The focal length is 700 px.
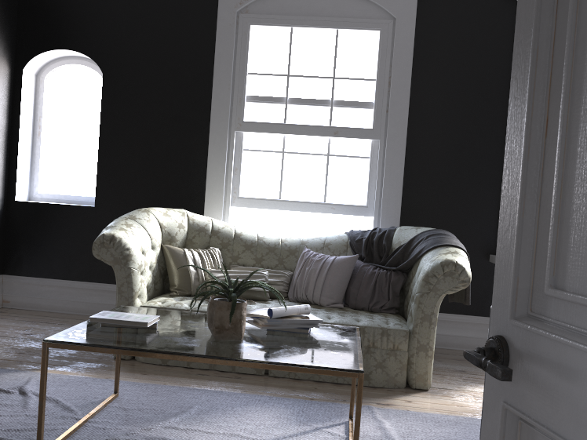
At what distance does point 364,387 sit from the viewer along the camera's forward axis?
16.2ft

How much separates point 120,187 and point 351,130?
2324mm

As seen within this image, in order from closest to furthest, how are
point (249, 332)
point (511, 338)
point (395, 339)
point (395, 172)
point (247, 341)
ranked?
point (511, 338), point (247, 341), point (249, 332), point (395, 339), point (395, 172)

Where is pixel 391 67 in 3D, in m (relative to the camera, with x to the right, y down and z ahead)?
(0.91, -1.41, 6.49)

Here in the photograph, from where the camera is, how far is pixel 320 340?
3.60 metres

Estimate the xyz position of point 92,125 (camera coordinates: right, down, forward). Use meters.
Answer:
(-2.09, -0.98, 7.16)

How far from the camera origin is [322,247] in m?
6.02

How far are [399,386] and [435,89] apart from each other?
294 centimetres

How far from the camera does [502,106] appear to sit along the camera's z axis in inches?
256

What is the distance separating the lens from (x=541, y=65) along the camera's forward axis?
1357mm

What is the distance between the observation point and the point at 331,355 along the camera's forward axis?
10.6ft

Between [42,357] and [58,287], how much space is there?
12.9ft

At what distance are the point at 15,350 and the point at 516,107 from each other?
469cm

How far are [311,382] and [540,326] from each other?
3790 millimetres

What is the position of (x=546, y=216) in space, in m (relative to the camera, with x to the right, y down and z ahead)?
(0.47, -0.01, 1.32)

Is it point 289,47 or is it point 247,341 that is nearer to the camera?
point 247,341

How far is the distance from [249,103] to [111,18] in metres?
1.63

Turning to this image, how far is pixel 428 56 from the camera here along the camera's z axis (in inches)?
258

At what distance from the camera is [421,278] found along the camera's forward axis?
197 inches

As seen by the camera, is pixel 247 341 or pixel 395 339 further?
pixel 395 339

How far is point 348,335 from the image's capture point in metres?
3.79

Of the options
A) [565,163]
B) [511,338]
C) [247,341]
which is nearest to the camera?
[565,163]

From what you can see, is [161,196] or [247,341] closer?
[247,341]
